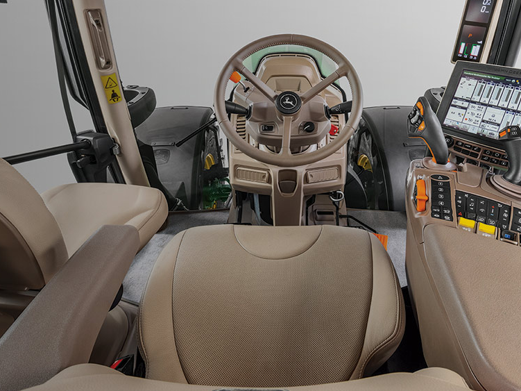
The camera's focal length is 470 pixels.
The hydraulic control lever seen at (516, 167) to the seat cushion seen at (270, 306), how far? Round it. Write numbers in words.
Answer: fifty-four centimetres
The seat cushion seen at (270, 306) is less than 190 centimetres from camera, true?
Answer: yes
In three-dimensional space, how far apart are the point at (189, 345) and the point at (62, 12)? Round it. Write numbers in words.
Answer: one hundred nine centimetres
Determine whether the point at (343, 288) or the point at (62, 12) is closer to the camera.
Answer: the point at (343, 288)
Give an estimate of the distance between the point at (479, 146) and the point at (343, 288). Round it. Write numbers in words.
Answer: forty-four centimetres
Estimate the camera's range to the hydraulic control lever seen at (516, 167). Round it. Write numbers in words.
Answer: ninety-one centimetres
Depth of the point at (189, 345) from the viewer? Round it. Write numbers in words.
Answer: seventy-two centimetres
